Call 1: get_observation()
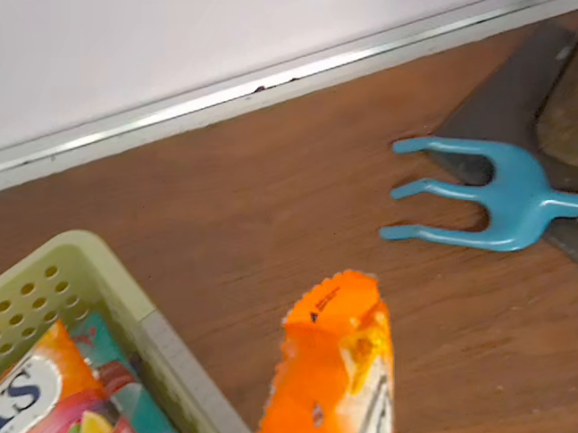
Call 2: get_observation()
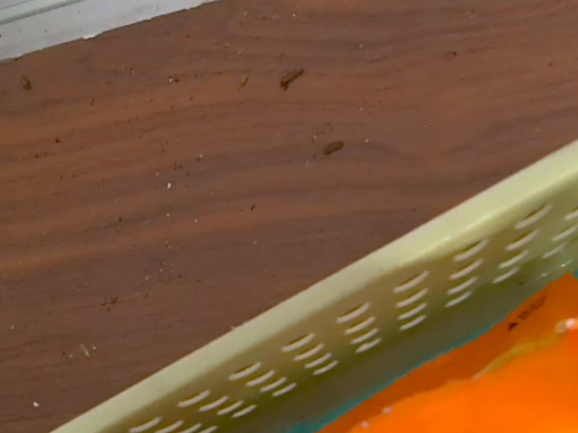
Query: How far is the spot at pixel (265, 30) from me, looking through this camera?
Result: 10.0 inches
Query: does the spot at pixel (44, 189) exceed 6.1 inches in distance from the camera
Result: yes
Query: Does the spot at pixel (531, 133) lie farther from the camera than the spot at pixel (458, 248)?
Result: yes
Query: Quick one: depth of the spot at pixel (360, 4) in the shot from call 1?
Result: 18.4 inches
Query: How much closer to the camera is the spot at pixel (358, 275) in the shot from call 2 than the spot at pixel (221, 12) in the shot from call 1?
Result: 11.3 inches
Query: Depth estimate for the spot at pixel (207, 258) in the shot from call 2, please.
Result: 9.1 inches
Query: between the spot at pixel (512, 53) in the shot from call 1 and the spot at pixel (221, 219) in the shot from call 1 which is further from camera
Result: the spot at pixel (512, 53) in the shot from call 1
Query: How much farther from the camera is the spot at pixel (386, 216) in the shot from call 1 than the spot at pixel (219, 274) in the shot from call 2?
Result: 6.9 inches
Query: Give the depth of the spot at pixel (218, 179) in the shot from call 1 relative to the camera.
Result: 16.3 inches
